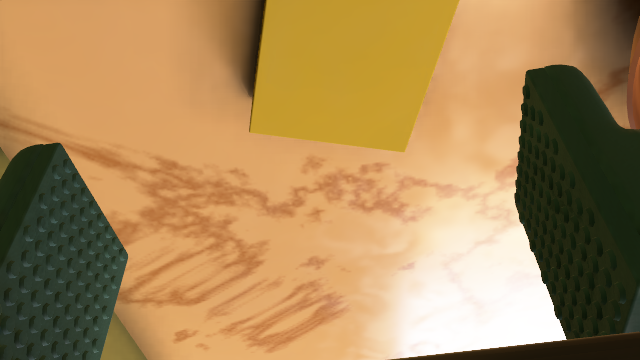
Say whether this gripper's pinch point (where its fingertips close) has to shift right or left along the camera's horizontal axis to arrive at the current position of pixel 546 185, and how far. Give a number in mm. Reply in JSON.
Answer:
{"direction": "right", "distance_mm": 46}

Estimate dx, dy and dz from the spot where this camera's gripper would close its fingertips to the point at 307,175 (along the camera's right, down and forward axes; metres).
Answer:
(-0.003, -0.001, 0.216)

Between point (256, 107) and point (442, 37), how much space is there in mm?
91

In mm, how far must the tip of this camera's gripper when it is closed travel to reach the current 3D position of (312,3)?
135

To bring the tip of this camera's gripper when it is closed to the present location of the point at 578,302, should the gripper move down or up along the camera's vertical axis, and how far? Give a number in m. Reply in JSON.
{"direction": "down", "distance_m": 0.023}

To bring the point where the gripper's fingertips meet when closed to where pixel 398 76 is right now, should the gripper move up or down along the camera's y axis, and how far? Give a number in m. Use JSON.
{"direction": "up", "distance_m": 0.046}

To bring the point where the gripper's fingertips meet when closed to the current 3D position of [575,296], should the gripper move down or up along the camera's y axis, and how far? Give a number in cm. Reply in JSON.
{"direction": "down", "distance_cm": 2.2}

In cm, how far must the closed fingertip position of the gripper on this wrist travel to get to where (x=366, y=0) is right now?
13.7

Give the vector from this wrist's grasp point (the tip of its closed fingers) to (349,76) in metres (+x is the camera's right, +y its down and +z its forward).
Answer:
(0.018, -0.046, 0.138)

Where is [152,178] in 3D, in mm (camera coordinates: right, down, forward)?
(-99, -1, 346)

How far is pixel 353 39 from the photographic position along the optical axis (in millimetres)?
257

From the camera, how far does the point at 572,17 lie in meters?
0.28

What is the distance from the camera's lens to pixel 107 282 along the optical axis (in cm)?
13.5

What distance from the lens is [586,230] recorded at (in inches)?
3.61

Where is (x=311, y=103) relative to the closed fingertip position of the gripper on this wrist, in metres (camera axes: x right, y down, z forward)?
(0.000, -0.035, 0.148)

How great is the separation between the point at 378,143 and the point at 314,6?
81 millimetres

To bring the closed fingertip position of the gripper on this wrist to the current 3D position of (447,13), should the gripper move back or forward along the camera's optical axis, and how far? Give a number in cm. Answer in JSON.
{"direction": "forward", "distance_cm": 11.9}

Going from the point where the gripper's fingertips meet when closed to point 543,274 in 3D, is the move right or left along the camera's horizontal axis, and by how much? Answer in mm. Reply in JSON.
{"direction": "right", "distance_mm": 49}

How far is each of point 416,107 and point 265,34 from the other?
3.16 inches

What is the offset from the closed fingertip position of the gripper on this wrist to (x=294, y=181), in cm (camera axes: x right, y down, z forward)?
(-1.1, 0.2, 21.9)
